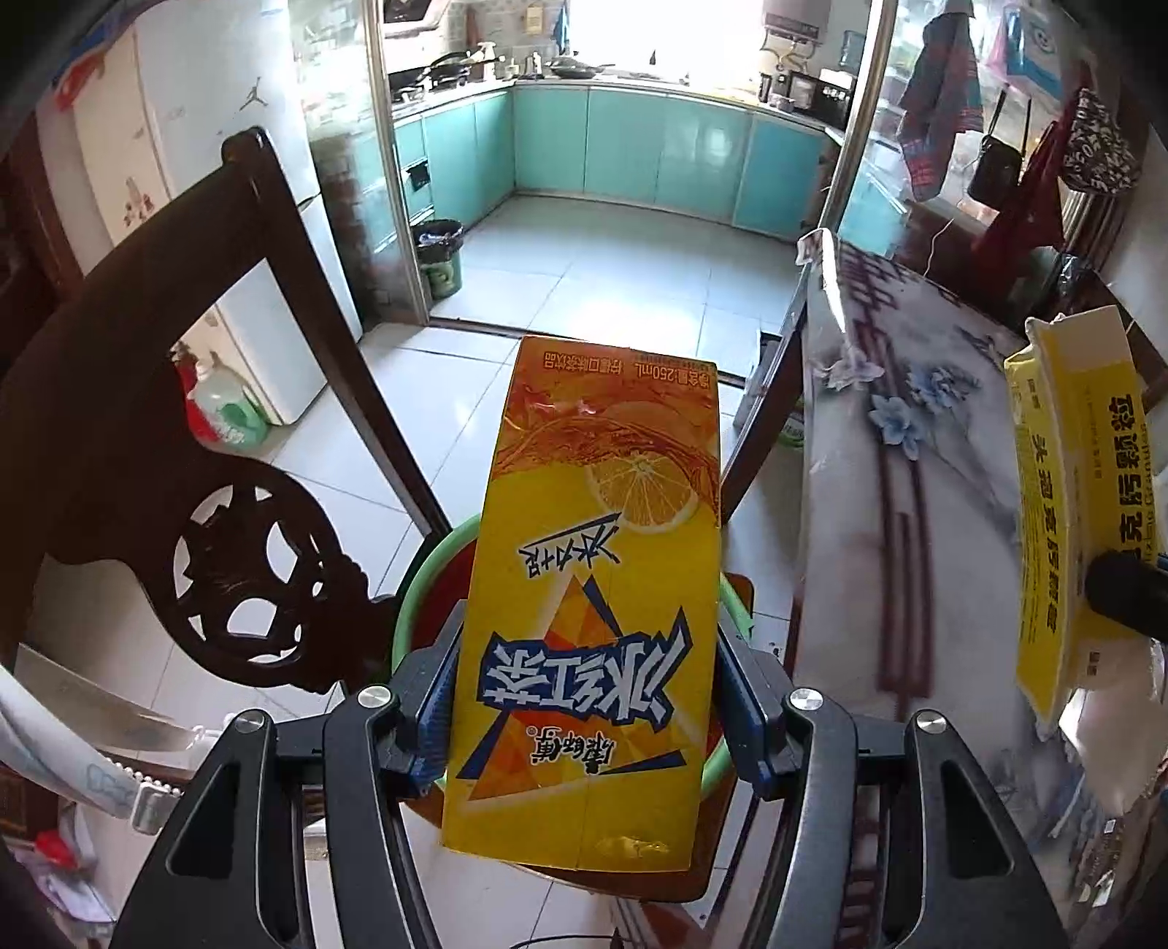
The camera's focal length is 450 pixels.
The orange-yellow drink carton measures 6 centimetres across.
